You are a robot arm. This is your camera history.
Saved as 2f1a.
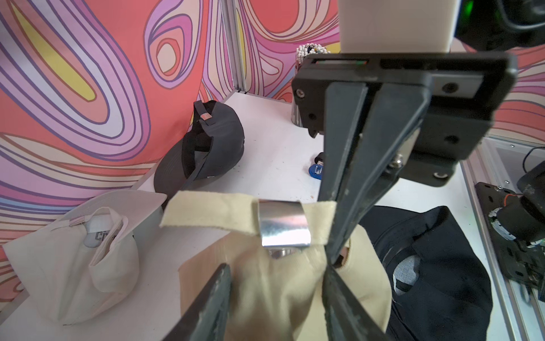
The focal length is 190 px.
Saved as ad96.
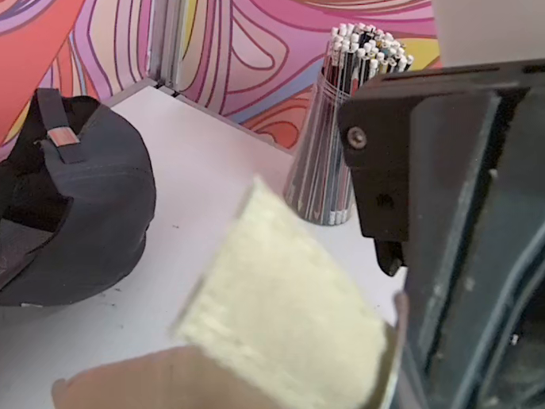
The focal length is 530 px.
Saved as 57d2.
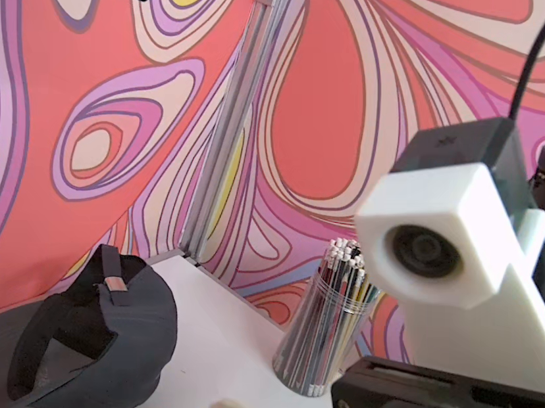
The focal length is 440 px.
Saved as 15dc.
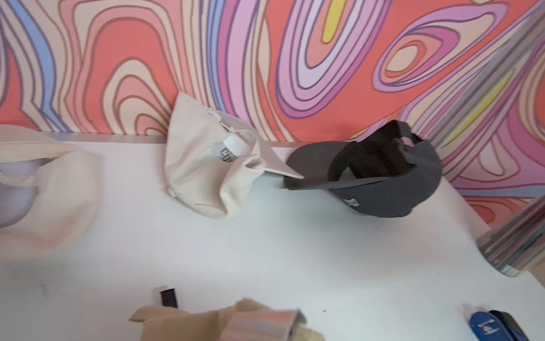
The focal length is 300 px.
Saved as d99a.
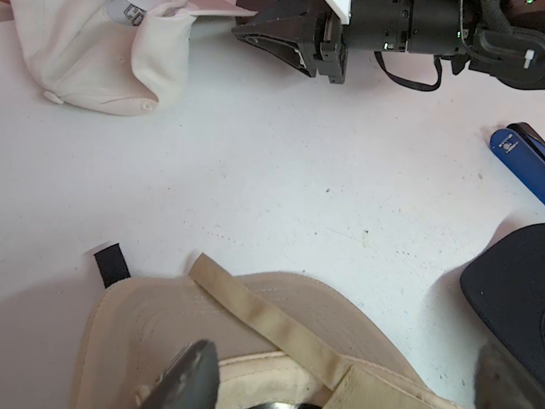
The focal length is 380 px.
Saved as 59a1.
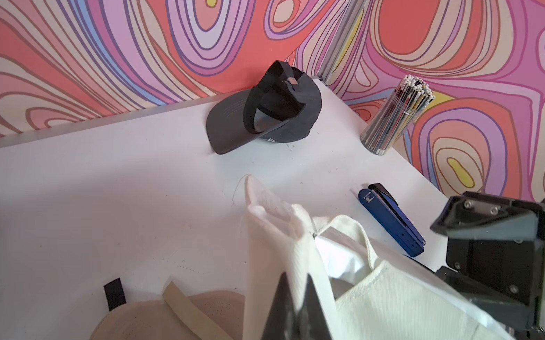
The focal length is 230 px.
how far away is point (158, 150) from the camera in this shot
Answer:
430 millimetres, roughly.
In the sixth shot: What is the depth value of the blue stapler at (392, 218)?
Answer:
Somewhere near 459 millimetres.
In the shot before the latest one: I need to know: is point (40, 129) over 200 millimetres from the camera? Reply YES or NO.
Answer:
YES.
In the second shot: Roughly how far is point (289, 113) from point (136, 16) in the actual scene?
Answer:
Just about 243 millimetres.
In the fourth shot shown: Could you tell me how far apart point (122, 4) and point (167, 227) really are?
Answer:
It comes to 265 millimetres.
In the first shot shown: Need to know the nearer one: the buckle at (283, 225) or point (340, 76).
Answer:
The buckle at (283, 225) is closer.
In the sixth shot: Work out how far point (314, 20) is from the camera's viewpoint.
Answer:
I'd estimate 625 millimetres.
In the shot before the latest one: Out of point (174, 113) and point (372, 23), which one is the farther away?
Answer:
The more distant is point (174, 113).
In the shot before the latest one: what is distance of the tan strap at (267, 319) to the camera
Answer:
Somewhere near 263 millimetres.
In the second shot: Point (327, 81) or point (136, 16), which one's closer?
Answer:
Closer: point (327, 81)
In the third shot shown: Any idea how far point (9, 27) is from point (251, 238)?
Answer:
Around 487 millimetres, point to point.
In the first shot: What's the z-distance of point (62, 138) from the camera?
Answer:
It's roughly 333 millimetres from the lens.
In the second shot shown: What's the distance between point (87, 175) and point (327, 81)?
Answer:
Estimated: 256 millimetres.
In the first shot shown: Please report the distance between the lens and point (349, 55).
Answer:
110 millimetres or so.
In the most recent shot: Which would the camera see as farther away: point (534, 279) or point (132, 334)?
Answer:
Point (132, 334) is farther.
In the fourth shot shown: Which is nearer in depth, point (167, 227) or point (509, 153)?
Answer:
Going with point (167, 227).
